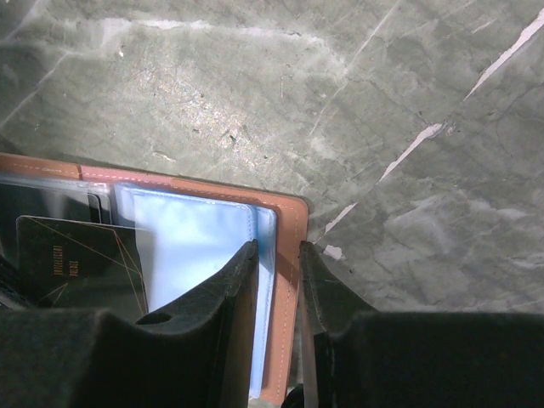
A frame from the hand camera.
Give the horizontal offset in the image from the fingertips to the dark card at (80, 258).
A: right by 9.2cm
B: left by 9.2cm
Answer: B
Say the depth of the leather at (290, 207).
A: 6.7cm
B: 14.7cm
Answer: B
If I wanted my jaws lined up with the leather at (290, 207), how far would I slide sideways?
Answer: Right by 0.5cm
